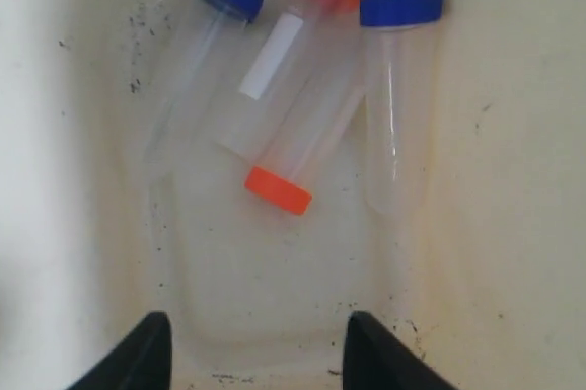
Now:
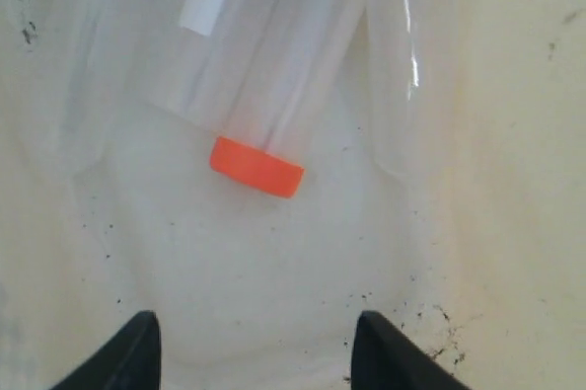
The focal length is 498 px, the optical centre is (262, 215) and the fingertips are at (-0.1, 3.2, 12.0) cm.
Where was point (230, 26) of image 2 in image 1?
[273, 95]
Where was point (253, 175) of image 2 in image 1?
[275, 195]
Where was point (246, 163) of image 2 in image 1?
[271, 186]
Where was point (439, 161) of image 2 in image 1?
[414, 205]
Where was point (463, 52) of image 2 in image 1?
[431, 125]
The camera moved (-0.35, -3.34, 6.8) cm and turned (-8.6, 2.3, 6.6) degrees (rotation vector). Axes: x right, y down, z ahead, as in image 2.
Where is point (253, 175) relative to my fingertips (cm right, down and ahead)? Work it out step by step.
Same point in image 1: (275, 195)
Lens distortion: small
Without the rotation = (275, 195) rotated by (8.6, -2.3, -6.6) degrees = (248, 119)
Parallax in y = 119 − 175 = -56 px
Pixels from centre = 119 − 215 = -96 px
Depth = (focal length × move down − pixels from centre × move ahead) / parallax = (498 × (-3.34) − (-96) × 6.8) / (-56) = (-1663.32 − (-652.8)) / (-56) = -1010.52 / (-56) = 18.0 cm
Right of the camera = (x − centre x) × depth / focal length = (253 − 262) × 18.0 / 498 = -0.3 cm
Down from the camera = (y − centre y) × depth / focal length = (175 − 215) × 18.0 / 498 = -1.4 cm
From the fingertips = (right, down, depth) − fingertips = (-0.3, -1.4, 18.0) − (-0.1, 3.2, 12.0) = (-0.2, -4.6, 6.0) cm
If I closed now, would that point be between the fingertips? no
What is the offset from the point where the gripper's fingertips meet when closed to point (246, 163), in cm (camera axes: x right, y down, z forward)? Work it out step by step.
Same point in image 1: (271, 186)
Lens distortion: small
Without the rotation = (271, 186) rotated by (8.6, -2.3, -6.6) degrees = (243, 110)
Parallax in y = 110 − 163 = -53 px
Pixels from centre = 110 − 215 = -105 px
Depth = (focal length × move down − pixels from centre × move ahead) / parallax = (498 × (-3.34) − (-105) × 6.8) / (-53) = (-1663.32 − (-714)) / (-53) = -949.32 / (-53) = 17.9 cm
Right of the camera = (x − centre x) × depth / focal length = (246 − 262) × 17.9 / 498 = -0.6 cm
Down from the camera = (y − centre y) × depth / focal length = (163 − 215) × 17.9 / 498 = -1.9 cm
From the fingertips = (right, down, depth) − fingertips = (-0.6, -1.9, 17.9) − (-0.1, 3.2, 12.0) = (-0.5, -5.1, 5.9) cm
If I closed now, would that point be between the fingertips? no
